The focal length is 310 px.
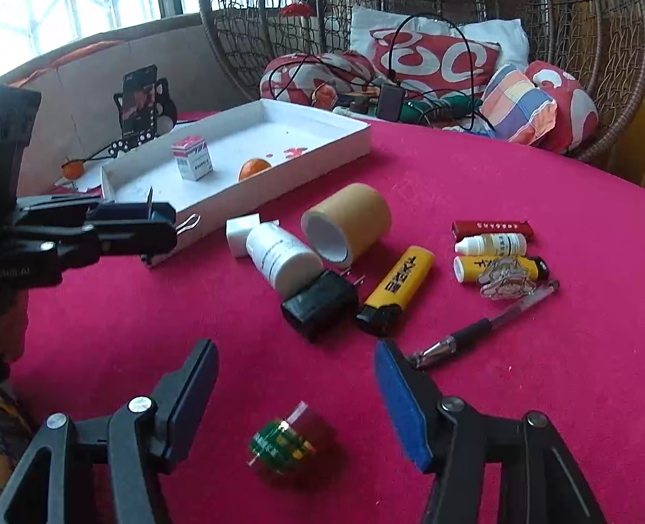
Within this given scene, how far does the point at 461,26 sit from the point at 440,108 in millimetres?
496

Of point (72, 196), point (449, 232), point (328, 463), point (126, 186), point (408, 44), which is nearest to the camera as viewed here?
point (328, 463)

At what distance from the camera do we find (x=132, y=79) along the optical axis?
417mm

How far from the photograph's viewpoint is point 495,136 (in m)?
0.442

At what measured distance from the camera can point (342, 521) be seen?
0.108 meters

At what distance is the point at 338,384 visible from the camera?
166 mm

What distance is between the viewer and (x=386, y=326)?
182 millimetres

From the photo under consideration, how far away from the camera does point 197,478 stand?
12.5 cm

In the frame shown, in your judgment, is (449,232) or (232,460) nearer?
(232,460)

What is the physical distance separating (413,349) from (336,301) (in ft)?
0.182

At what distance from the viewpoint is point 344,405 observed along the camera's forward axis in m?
0.156

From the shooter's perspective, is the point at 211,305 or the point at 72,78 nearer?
the point at 211,305

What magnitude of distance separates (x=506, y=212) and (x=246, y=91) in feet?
1.795

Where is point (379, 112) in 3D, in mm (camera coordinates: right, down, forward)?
(103, -257, 488)

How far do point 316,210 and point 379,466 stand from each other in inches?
6.46

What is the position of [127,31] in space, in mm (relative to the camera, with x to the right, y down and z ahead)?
(-455, -566, 481)

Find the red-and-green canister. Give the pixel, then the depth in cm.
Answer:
(286, 445), 11.8 cm

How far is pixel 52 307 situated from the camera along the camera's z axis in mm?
215
